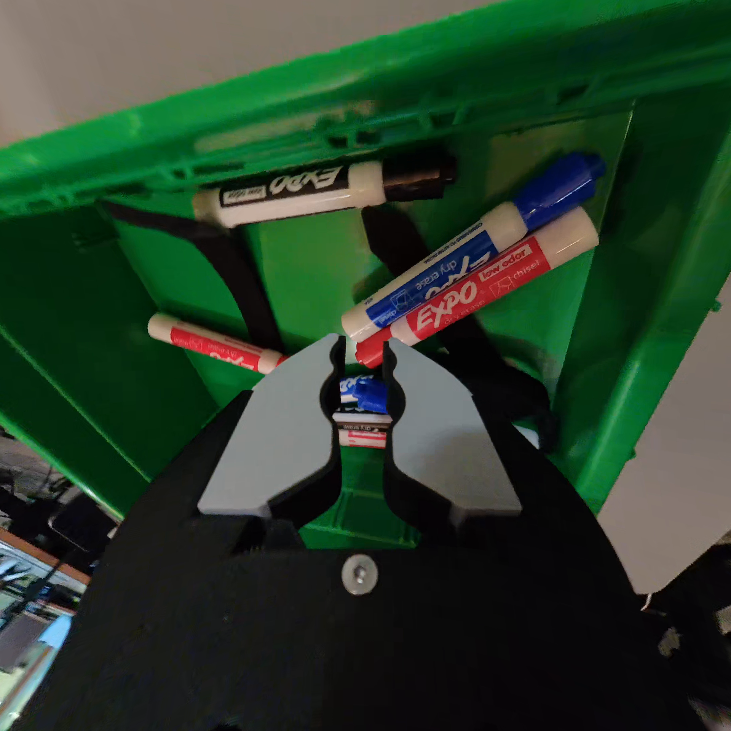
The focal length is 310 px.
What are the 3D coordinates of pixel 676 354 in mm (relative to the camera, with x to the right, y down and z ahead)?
(108, -4, 106)

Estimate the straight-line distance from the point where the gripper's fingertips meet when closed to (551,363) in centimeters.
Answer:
11.0

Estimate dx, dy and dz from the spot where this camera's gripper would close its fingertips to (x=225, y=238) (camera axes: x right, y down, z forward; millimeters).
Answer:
(-69, -55, 9)

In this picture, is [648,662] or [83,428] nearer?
[648,662]

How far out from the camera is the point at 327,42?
0.12 m

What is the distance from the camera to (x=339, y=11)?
0.364ft

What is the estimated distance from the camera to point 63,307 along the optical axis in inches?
6.63

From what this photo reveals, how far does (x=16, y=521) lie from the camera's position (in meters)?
1.26

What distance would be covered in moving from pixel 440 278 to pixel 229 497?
11.7 cm

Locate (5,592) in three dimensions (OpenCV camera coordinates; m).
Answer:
(-3.063, 1.935, 2.612)

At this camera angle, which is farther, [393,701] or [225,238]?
[225,238]

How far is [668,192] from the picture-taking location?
93 mm

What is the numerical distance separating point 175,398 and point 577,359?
266 mm

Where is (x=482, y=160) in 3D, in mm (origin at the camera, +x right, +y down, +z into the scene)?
(48, -84, 126)

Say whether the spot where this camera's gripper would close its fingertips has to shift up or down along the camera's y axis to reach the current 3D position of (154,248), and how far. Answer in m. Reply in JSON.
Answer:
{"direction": "up", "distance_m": 0.063}

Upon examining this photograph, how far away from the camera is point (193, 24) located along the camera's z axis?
0.12 metres

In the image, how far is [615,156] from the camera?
116 millimetres

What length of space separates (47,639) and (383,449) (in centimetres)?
587.1

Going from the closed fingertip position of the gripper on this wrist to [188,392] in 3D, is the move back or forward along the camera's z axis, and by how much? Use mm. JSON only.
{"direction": "forward", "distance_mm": 101}

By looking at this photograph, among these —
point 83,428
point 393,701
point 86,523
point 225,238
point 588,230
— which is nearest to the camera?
point 393,701

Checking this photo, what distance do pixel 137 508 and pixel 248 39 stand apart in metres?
0.17

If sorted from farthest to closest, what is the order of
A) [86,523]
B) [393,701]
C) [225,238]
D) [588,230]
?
1. [86,523]
2. [225,238]
3. [588,230]
4. [393,701]

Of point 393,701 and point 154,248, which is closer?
point 393,701

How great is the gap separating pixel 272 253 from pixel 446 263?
98mm

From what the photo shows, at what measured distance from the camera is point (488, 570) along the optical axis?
51 mm

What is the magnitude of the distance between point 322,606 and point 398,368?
0.07 meters

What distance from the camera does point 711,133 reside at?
0.255ft
